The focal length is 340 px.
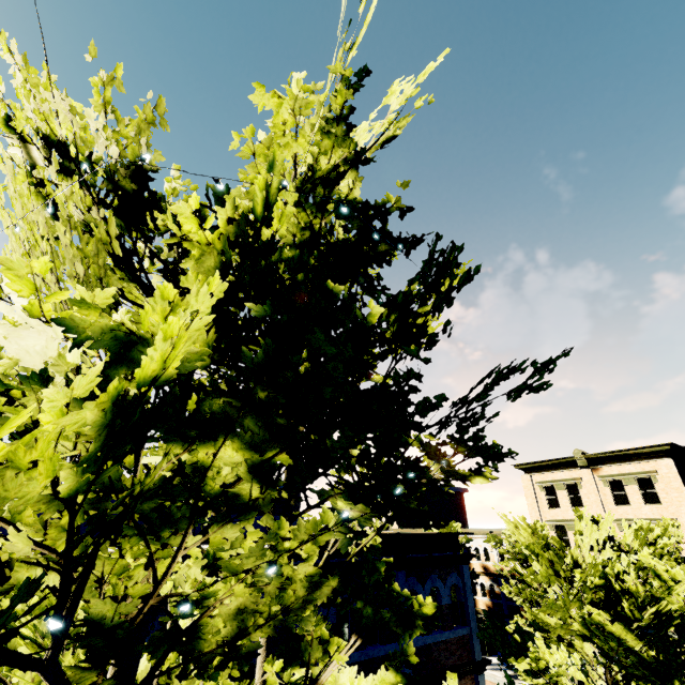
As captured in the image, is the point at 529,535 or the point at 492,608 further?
the point at 492,608

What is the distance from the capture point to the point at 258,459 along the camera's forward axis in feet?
7.77

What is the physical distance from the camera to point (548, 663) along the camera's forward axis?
28.9ft

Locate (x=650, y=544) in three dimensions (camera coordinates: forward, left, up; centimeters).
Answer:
(916, -823, -539)

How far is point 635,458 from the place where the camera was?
83.7ft

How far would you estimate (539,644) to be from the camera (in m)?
8.91

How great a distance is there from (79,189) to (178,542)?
179 inches

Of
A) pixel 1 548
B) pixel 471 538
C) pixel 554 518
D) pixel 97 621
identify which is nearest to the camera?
pixel 1 548

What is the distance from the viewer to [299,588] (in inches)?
109

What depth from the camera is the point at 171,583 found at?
14.2 ft

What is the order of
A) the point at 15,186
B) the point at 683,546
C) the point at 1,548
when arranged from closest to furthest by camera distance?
1. the point at 1,548
2. the point at 15,186
3. the point at 683,546

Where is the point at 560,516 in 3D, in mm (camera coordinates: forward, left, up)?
(28328, -18015, -14385)

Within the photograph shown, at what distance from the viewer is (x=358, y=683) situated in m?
3.76

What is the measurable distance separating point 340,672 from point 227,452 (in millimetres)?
3550

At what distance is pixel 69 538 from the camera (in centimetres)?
165

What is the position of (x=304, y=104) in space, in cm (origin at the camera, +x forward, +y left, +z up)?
(420, 47, 292)

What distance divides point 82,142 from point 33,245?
1.39 meters

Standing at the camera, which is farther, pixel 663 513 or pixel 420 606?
pixel 663 513

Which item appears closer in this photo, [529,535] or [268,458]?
[268,458]

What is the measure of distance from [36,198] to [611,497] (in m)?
35.3

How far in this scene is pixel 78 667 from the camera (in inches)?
92.7

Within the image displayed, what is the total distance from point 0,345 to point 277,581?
244 cm

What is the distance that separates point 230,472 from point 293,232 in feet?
12.3
